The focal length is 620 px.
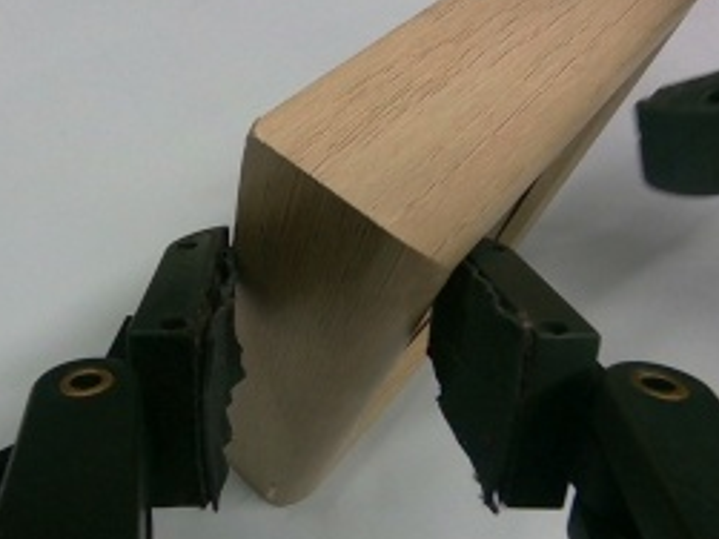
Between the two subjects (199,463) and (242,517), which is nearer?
(199,463)

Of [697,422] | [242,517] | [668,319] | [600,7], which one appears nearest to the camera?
[697,422]

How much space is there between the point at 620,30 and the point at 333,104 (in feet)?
0.19

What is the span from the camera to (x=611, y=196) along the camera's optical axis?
27.0 centimetres

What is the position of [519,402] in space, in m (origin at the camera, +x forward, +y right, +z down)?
(0.072, 0.017, 0.015)

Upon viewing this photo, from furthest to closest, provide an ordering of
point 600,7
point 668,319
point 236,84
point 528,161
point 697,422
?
point 236,84
point 668,319
point 600,7
point 528,161
point 697,422

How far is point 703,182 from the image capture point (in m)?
0.13

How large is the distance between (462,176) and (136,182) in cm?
17.0

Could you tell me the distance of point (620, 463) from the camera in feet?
0.21

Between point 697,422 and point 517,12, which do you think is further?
point 517,12

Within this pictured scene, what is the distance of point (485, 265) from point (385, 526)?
0.11 meters

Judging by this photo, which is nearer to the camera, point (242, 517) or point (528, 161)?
point (528, 161)

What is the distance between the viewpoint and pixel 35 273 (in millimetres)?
190

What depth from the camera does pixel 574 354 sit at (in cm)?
6.7

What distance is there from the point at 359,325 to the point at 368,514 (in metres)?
0.10

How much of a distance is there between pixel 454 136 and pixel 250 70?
8.13 inches

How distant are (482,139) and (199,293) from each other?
42mm

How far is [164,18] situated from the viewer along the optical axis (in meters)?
0.28

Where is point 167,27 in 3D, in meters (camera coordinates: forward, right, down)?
(0.273, -0.088, -0.111)

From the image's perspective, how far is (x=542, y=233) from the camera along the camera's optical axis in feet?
0.81

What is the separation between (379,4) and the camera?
1.040 ft

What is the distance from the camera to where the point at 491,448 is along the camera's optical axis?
0.08 m

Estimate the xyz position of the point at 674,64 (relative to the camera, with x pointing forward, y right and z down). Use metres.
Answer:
(0.337, 0.158, -0.104)
